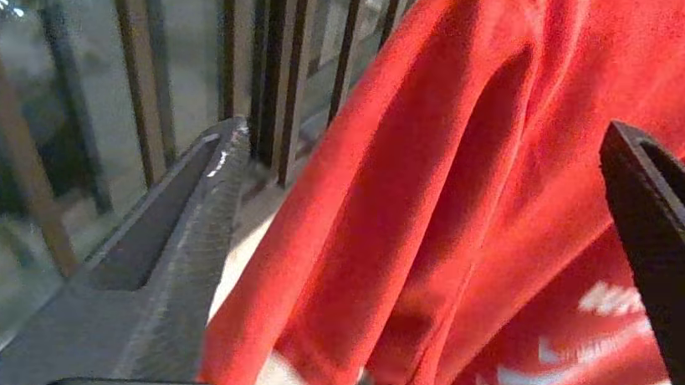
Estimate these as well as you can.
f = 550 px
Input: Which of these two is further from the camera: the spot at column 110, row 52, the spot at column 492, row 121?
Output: The spot at column 110, row 52.
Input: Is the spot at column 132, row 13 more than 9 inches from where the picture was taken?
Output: Yes.
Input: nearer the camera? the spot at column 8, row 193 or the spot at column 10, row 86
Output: The spot at column 10, row 86.
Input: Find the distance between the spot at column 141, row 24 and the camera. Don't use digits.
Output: Twenty-one inches.
